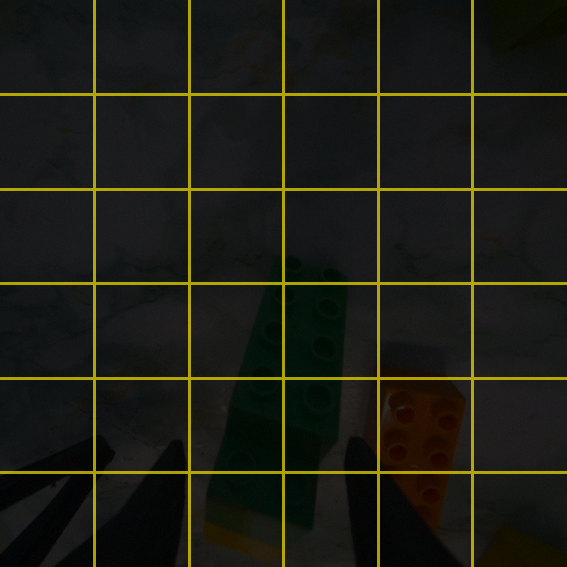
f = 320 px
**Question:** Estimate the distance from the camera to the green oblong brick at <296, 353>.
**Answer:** 9.9 cm

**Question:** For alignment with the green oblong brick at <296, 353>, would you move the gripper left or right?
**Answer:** Right

